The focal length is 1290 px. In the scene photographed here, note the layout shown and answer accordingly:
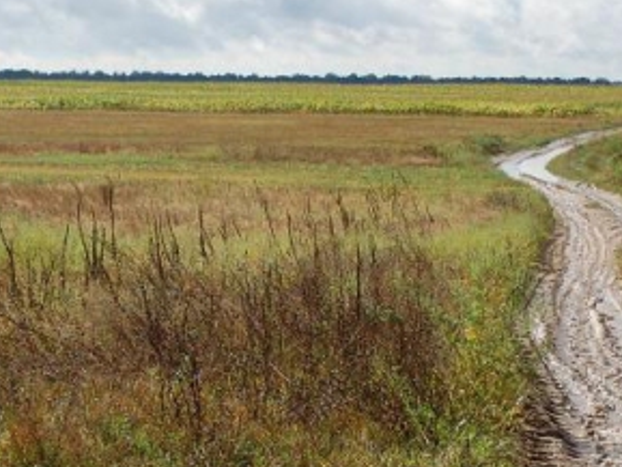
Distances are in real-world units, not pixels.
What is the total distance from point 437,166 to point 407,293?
4097 centimetres

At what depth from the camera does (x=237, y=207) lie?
103 ft

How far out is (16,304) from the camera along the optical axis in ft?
43.6

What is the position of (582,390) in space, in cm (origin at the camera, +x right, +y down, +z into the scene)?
(267, 156, 1315)

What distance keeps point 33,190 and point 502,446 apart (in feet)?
86.1

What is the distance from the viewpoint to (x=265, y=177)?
47094 mm

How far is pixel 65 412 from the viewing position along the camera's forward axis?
9.92 metres

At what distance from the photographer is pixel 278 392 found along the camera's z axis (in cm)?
1082

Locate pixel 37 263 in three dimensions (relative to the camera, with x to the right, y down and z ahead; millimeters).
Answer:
(-3843, 422, 17947)

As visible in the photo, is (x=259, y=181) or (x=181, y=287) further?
(x=259, y=181)

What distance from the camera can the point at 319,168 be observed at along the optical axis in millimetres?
53247

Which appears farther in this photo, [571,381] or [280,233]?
[280,233]

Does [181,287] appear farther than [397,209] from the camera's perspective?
No

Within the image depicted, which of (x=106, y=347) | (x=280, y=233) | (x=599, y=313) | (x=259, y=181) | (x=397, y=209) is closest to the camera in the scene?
(x=106, y=347)

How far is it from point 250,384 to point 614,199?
94.3 feet

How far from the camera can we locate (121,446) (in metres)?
9.39

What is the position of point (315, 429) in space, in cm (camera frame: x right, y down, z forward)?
(3, 152, 1008)

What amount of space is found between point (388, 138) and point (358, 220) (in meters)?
51.3

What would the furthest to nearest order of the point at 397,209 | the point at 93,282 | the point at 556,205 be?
the point at 556,205, the point at 397,209, the point at 93,282

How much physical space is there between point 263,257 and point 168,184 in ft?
78.0

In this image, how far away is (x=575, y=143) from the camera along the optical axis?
73.9 m

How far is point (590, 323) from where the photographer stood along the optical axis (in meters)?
17.3

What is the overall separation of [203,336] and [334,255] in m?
3.97
